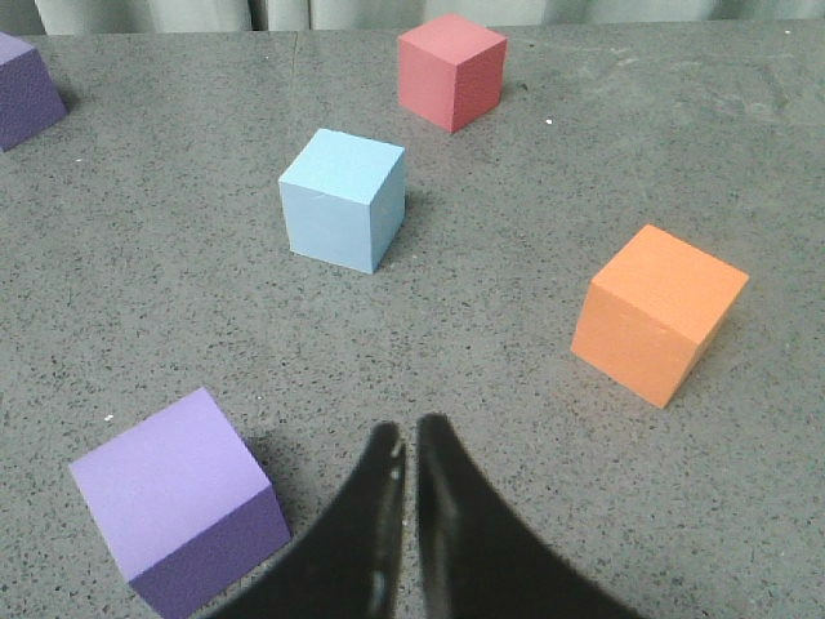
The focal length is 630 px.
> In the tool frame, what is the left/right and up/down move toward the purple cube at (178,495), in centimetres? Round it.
Left 10 cm and down 9 cm
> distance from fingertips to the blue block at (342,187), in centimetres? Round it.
~28 cm
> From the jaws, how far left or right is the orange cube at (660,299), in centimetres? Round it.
Right 12 cm
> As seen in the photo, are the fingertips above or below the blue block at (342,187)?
Below
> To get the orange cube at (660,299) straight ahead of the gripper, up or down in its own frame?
Down
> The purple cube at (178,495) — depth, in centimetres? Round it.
~25 cm
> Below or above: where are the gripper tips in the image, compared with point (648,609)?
Above
